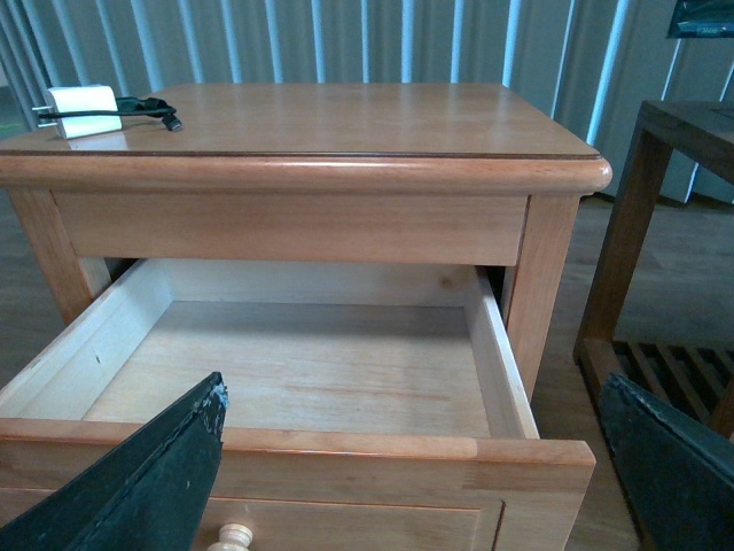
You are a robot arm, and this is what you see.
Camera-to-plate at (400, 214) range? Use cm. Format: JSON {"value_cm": null}
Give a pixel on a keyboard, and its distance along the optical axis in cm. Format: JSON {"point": null, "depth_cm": null}
